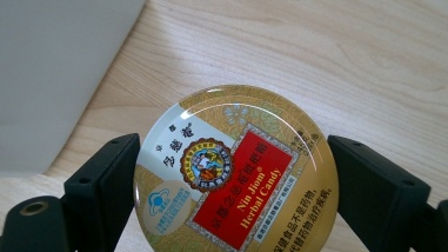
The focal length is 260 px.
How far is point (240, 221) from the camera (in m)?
0.075
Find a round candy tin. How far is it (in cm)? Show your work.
Location: (236, 179)
Edges: (135, 183), (336, 183)
Span in pixels = 336 - 135 = 201 px
Actual span ~ 6.1 cm
Distance from the camera = focal length * actual span / span in pixels = 260 * 6.1 / 201 = 7.9 cm
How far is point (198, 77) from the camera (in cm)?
18.1
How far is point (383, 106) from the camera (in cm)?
17.2
